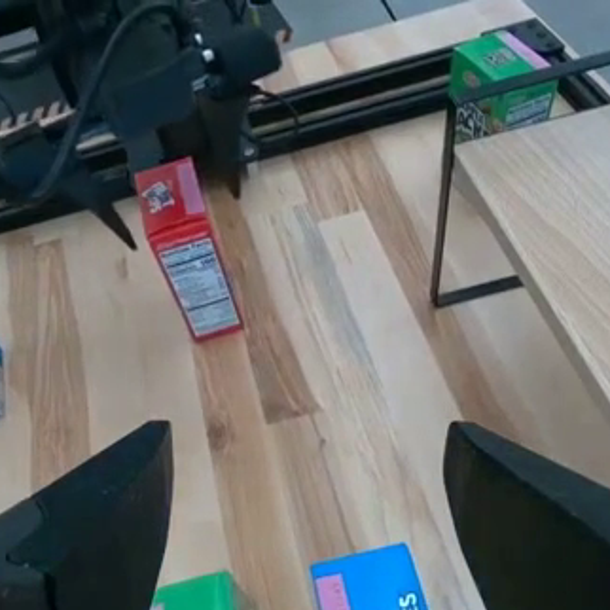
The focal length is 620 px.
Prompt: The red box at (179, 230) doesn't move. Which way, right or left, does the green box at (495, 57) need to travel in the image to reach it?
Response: Left.

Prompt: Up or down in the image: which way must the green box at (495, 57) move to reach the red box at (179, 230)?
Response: Down.

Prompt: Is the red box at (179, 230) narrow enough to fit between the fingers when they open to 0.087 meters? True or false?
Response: True.

